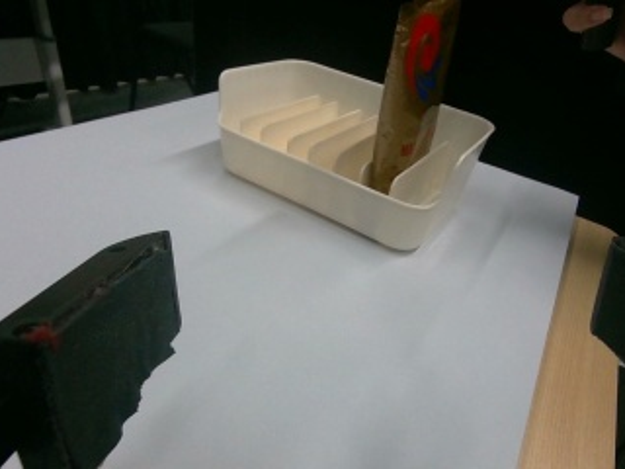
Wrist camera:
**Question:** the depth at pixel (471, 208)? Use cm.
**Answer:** About 43.7 cm from the camera.

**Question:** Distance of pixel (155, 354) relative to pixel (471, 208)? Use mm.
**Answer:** approx 410 mm

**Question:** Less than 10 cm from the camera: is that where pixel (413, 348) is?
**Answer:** Nope

